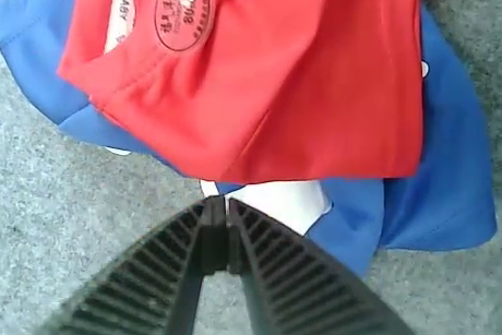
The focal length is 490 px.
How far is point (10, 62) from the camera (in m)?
0.251
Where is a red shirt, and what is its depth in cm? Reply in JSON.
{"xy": [267, 63], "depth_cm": 18.2}
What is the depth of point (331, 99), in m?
0.206
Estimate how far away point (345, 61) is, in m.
0.209
